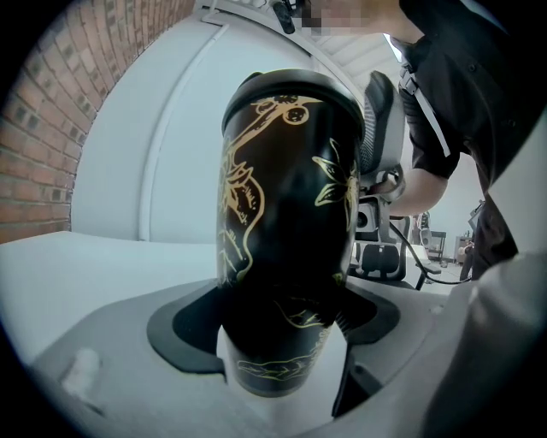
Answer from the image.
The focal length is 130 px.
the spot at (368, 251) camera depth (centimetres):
87.4
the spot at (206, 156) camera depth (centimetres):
48.9
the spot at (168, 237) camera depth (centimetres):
42.8
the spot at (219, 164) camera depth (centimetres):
52.0
